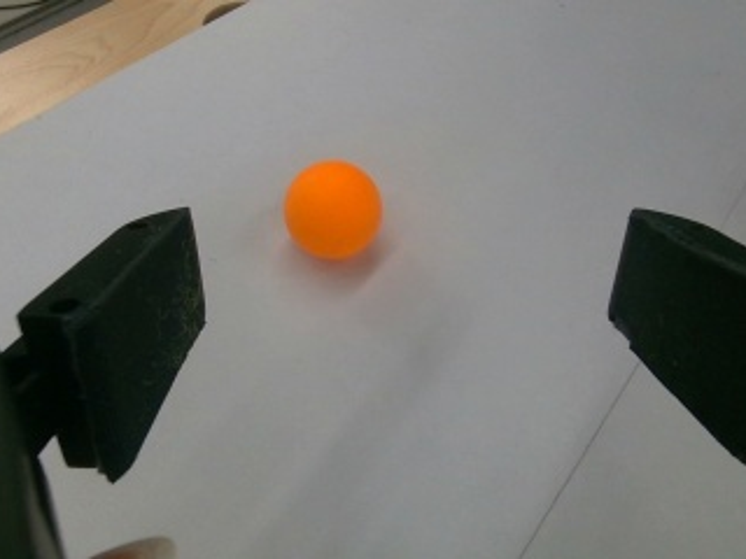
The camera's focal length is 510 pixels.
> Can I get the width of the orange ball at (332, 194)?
1.5 in.
